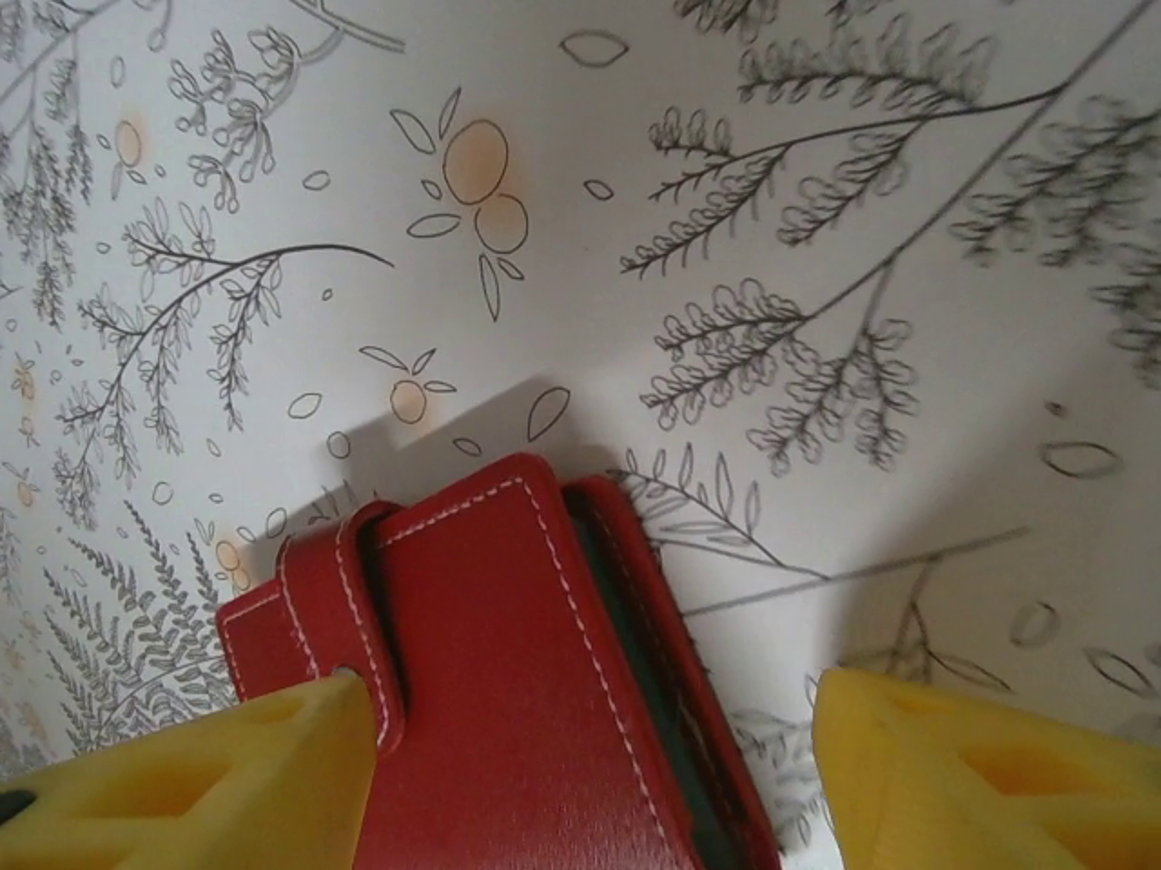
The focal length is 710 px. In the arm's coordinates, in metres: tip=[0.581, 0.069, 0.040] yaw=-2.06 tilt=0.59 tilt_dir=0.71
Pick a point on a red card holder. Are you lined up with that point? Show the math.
Red card holder: at (521, 751)
Where the gripper would land: (616, 682)
Gap right in the image ≈ -0.016 m
Gap up in the image ≈ -0.017 m
Image right, in the arm's axes = (cos(yaw), sin(yaw)) = (cos(-2.06), sin(-2.06)) = (-0.470, -0.883)
Image up, in the arm's axes = (-sin(yaw), cos(yaw)) = (0.883, -0.470)
Move = gap right × image right + gap up × image up = -0.016 × (-0.470, -0.883) + (-0.017) × (0.883, -0.470) = (-0.007, 0.022) m
Goal = tip + move = (0.581, 0.069) + (-0.007, 0.022) = (0.574, 0.091) m
Distance to move = √((-0.007)² + 0.022²) = 0.023 m
Lined up (within 0.02 m)? 0.023 ≥ 0.02, so no
